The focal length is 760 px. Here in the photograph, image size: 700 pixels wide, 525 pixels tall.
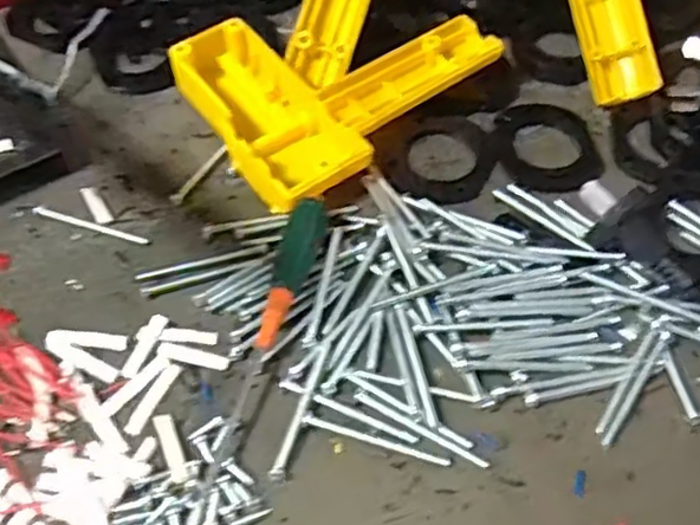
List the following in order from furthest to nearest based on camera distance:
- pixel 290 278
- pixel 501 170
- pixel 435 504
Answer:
1. pixel 501 170
2. pixel 290 278
3. pixel 435 504

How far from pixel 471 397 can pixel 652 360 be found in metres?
0.077

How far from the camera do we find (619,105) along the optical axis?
39.9 cm

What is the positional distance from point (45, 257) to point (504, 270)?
204 mm

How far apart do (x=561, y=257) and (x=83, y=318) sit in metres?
0.207

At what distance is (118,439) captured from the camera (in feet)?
0.938

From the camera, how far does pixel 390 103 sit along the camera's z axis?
1.228 ft

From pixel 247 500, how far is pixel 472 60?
0.242 m

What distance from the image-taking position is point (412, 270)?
332 mm

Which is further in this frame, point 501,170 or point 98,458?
point 501,170

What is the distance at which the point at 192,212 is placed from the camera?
0.358 meters

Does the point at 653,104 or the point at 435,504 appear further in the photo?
the point at 653,104

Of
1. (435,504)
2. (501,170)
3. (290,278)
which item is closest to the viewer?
(435,504)

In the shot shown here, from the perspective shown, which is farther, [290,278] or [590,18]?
[590,18]

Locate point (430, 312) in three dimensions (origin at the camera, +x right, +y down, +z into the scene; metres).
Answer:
(0.034, 0.021, 0.320)

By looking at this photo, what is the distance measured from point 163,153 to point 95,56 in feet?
0.257

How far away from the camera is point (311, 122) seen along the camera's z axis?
0.381m

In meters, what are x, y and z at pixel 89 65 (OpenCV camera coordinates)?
(-0.140, -0.106, 0.412)

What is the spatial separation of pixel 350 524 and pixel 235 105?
0.721ft

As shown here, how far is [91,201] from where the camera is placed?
36.0cm

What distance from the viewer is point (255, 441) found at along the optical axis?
0.941 feet

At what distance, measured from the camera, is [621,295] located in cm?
32.0

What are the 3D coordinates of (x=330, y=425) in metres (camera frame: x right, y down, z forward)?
(-0.007, 0.062, 0.291)
